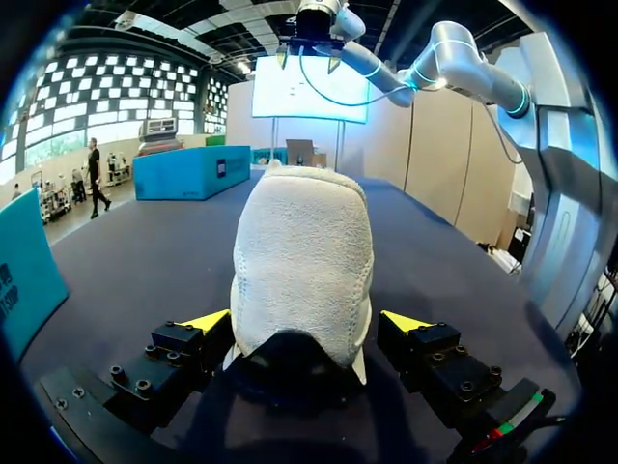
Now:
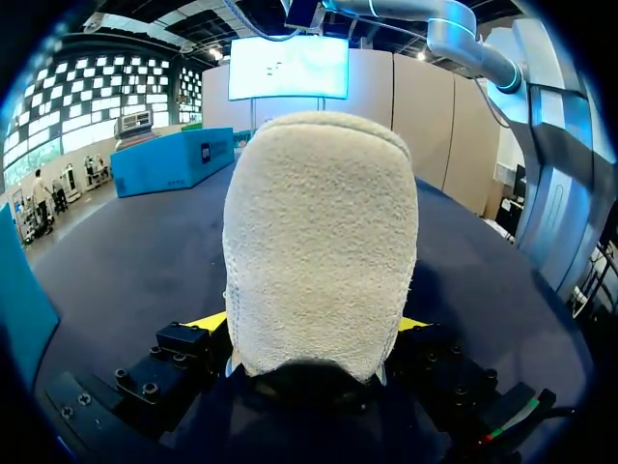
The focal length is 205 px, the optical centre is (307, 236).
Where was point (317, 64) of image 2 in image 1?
[338, 87]
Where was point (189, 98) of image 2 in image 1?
[215, 109]
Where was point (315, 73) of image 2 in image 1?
[336, 96]
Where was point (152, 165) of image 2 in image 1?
[170, 174]
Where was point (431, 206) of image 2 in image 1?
[428, 234]
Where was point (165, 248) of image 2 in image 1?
[171, 251]
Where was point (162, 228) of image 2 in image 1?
[171, 234]
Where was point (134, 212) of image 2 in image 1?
[149, 215]
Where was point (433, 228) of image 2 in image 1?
[423, 256]
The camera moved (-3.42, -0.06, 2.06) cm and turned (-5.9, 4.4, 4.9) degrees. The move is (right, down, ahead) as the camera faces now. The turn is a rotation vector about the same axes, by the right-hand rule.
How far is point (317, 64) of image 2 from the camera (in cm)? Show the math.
Match in image 1: (338, 87)
Lens distortion: too large to triangulate
Depth: about 130.6 cm
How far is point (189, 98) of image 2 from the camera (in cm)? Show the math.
Match in image 1: (215, 109)
Lens distortion: too large to triangulate
Depth: about 418.1 cm
